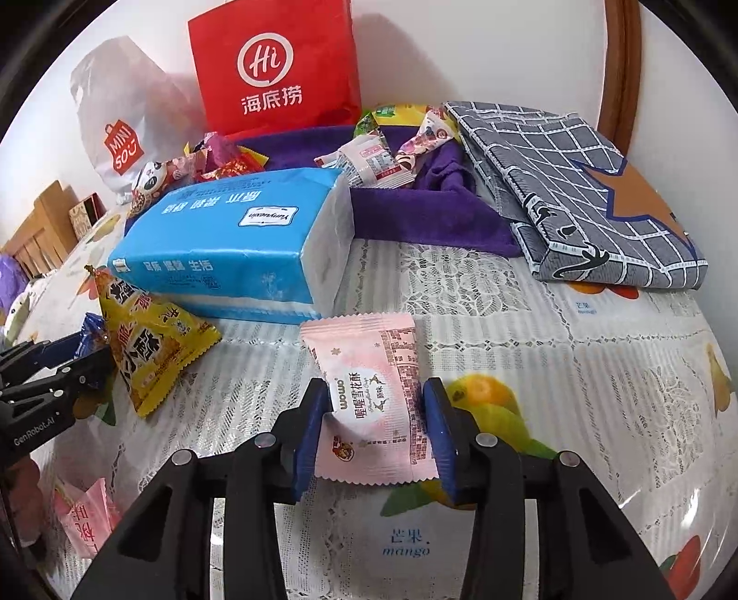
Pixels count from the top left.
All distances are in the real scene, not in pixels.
> Report the point-to-point distance between pixel x=417, y=430 and pixel x=296, y=107.
roughly 39.6 cm
> Report the point-to-point distance between pixel x=198, y=173 and pixel x=434, y=100.
roughly 38.1 cm
> Report the point-to-point distance between pixel x=287, y=253 and pixel x=539, y=467.
roughly 11.7 cm
> Tell me which of pixel x=198, y=173 and pixel x=539, y=467 is more distant from the lens.
pixel x=198, y=173
